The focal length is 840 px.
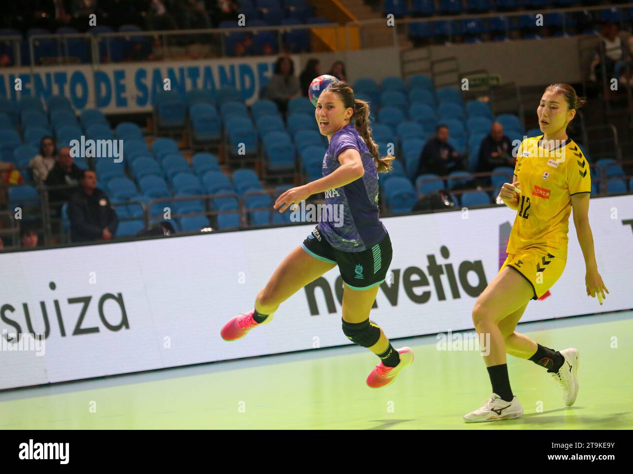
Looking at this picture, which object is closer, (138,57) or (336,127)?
(336,127)

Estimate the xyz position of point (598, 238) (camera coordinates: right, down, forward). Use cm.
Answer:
(353, 2, 1053)

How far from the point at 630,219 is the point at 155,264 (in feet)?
19.7

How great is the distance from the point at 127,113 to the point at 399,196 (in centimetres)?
546

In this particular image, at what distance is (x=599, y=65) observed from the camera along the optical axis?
58.7 ft

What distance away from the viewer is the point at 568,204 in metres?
5.53

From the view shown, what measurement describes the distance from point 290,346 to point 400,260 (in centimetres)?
166

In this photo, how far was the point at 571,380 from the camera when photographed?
5.75 meters

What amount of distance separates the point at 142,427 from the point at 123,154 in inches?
329

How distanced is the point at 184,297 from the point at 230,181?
5.17 metres

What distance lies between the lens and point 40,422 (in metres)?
6.32

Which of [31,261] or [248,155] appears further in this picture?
[248,155]

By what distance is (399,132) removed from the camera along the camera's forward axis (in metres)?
15.1

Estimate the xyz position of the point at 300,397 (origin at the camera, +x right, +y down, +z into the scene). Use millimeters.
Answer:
(-126, 1278, 6703)

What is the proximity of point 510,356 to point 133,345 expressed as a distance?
12.5 feet

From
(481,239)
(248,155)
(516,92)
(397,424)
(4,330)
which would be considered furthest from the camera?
(516,92)

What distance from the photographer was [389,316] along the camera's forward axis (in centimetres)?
952

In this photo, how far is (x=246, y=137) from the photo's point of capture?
1464cm

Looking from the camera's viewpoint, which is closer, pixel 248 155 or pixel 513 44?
pixel 248 155

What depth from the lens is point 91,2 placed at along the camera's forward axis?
16.3m

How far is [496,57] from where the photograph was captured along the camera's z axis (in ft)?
59.9

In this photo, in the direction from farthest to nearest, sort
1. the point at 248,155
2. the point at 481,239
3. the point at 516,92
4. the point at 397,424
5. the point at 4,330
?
the point at 516,92 → the point at 248,155 → the point at 481,239 → the point at 4,330 → the point at 397,424
